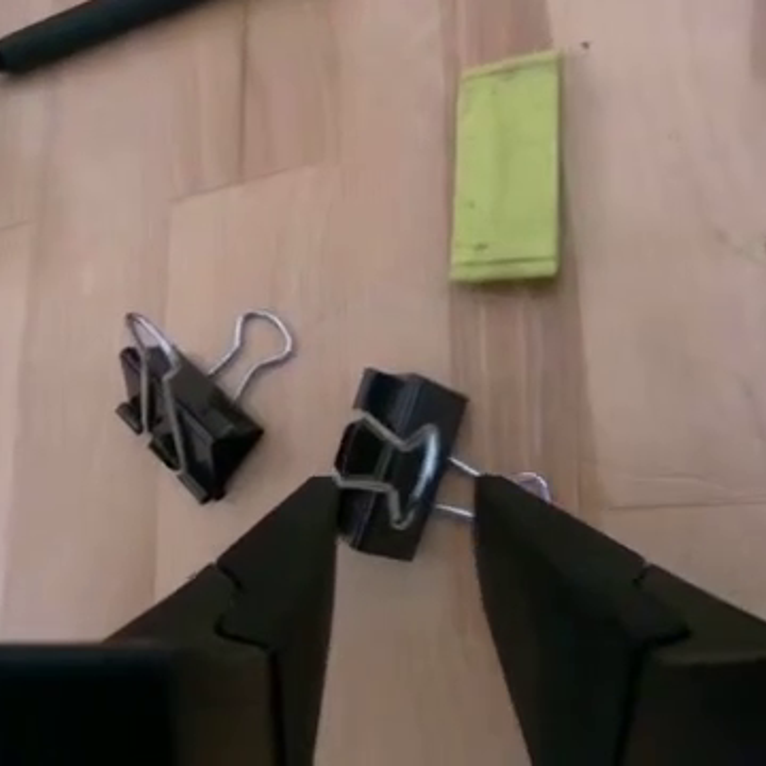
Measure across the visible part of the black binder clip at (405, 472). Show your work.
True span ≈ 3.4 cm
Edge pixels: (392, 559), (421, 378)
Span in pixels = √((421 − 392)² + (559 − 378)²) = 183 px
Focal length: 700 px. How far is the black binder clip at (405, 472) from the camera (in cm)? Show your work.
Distance from the camera = focal length × true span ÷ span in pixels = 700 × 3.4 ÷ 183 = 13.0 cm
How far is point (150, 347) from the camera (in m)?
0.153
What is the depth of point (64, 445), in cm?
17.1
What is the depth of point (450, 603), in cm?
12.7
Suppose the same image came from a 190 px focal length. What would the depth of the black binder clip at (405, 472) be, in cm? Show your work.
Distance from the camera = focal length × true span ÷ span in pixels = 190 × 3.4 ÷ 183 = 3.5 cm
